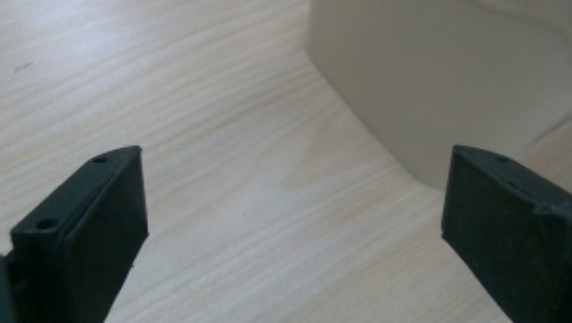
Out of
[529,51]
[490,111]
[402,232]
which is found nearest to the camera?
[529,51]

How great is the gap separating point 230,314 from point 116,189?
12.0 cm

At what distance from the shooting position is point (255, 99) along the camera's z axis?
24.2 cm

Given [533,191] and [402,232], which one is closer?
[533,191]

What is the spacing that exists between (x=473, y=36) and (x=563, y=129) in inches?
5.73

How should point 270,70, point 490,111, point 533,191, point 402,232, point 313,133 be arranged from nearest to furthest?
point 533,191 → point 490,111 → point 402,232 → point 313,133 → point 270,70

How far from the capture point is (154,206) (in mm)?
204

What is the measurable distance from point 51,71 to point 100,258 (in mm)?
211

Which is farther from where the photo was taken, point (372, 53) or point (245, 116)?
point (245, 116)

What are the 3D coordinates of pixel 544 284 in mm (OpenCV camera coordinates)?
(44, 21, 72)

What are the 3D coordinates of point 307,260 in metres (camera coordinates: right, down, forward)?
(0.010, 0.047, 0.198)

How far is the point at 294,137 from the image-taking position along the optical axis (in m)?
0.232

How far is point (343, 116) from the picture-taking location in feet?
0.794

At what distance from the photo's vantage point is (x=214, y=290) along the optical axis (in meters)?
0.187

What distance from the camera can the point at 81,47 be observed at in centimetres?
25.1

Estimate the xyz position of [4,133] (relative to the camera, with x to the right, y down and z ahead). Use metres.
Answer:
(-0.157, -0.015, 0.216)

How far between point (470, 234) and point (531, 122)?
0.321 ft

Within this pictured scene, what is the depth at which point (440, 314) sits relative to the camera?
0.191 meters

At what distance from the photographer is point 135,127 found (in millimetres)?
225

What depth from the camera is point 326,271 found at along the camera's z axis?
196mm

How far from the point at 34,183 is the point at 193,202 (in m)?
0.083

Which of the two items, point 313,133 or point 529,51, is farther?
point 313,133

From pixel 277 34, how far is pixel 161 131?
10.4cm
